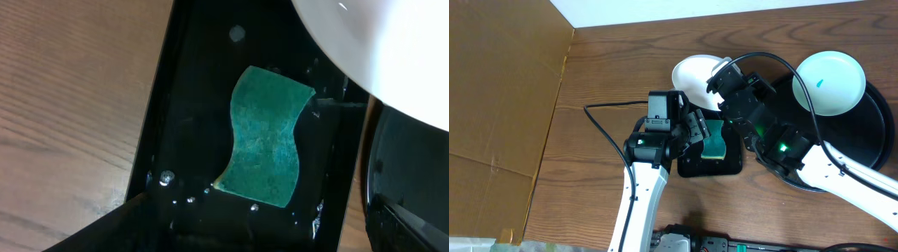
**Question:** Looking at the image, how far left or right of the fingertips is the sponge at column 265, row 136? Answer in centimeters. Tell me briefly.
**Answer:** 0.4 cm to the right, more or less.

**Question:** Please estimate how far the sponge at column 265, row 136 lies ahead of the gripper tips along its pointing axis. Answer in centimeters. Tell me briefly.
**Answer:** About 14.2 cm.

